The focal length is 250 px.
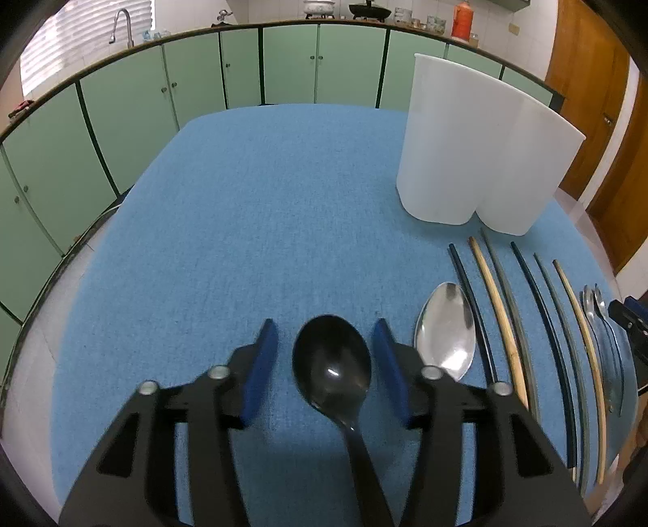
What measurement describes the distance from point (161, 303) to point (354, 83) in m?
1.772

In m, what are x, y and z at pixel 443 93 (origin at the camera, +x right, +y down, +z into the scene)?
(0.069, -0.103, 0.109)

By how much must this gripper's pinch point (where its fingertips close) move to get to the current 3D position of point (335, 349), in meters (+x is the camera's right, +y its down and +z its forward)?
(0.004, 0.001, -0.025)

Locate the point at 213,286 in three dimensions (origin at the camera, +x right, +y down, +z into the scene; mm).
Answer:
(-69, 12, 140)

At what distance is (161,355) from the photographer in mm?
110

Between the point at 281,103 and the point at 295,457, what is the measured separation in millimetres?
2113

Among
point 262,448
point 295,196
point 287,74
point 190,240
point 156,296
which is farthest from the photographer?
point 287,74

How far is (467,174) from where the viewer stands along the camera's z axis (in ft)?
0.478

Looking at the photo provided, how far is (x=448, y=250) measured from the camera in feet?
0.552

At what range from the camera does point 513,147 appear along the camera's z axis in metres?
0.126

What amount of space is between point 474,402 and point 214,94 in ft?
5.799

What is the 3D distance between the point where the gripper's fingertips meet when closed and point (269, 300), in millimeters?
36

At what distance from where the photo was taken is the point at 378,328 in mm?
108

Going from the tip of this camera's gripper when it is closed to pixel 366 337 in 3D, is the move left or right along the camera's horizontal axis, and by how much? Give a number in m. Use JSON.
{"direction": "right", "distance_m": 0.021}

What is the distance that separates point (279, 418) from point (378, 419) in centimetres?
4.6

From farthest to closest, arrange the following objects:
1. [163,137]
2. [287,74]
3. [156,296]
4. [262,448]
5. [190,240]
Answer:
[287,74]
[163,137]
[190,240]
[156,296]
[262,448]

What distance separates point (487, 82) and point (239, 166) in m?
0.221

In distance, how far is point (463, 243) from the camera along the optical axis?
0.173 m

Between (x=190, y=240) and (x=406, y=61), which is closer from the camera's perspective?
(x=190, y=240)

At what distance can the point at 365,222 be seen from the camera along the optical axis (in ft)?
0.588

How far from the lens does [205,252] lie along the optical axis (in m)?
0.156

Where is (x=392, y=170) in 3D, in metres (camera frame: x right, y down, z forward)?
(0.066, -0.096, 0.229)

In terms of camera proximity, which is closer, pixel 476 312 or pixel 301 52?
pixel 476 312

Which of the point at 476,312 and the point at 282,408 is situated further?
the point at 476,312

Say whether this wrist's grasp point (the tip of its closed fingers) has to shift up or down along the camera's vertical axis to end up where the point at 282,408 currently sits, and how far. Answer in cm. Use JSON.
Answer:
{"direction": "down", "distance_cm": 3.2}

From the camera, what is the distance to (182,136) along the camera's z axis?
0.277 meters

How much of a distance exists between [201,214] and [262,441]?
16.5 cm
